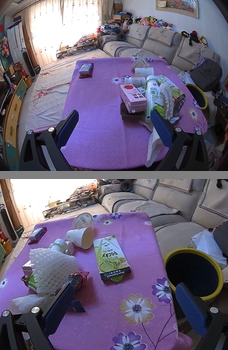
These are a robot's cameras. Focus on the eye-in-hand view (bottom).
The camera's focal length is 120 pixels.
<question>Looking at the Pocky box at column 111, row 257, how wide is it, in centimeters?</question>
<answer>7.6 centimeters</answer>
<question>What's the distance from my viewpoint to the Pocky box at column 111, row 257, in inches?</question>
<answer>13.1 inches</answer>
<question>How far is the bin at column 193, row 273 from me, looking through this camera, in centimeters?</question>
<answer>46.7 centimeters</answer>
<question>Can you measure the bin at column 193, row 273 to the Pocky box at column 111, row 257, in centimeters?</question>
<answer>36.9 centimeters</answer>
